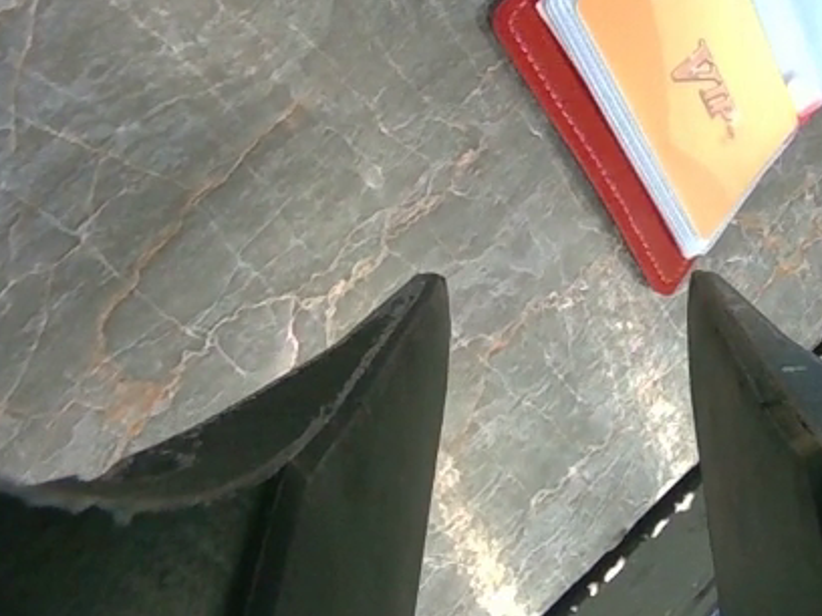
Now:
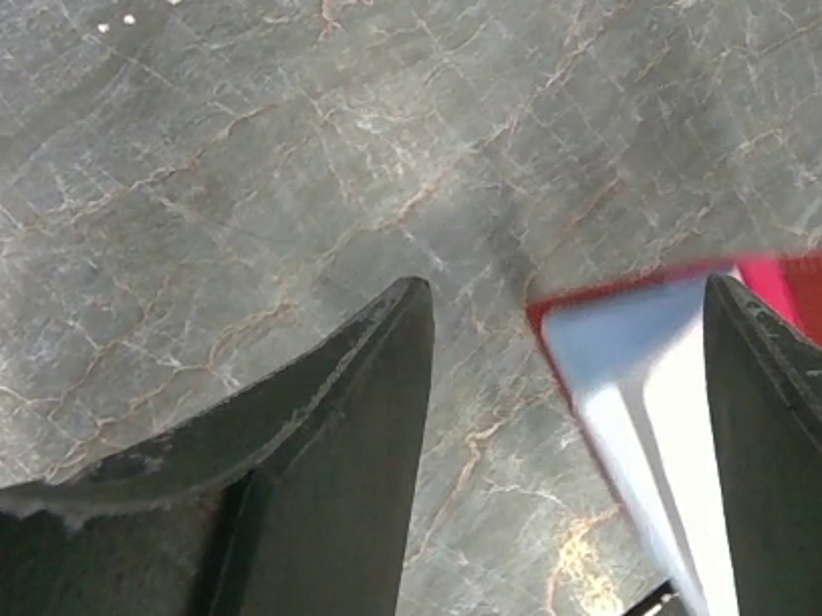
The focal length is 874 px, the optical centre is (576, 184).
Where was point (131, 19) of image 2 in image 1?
out of view
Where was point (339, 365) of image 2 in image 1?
on the gripper
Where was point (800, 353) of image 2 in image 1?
on the gripper
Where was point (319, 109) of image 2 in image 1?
out of view
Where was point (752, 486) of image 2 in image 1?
on the gripper
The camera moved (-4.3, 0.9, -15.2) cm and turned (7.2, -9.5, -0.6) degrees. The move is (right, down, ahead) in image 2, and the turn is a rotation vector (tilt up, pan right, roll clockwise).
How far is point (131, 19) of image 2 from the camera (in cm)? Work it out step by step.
Match in image 1: out of view, so can't triangulate
Estimated depth ≈ 25.2 cm
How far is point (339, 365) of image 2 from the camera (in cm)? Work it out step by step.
Match in image 1: it moves with the camera, so can't triangulate
Estimated depth ≈ 10.1 cm
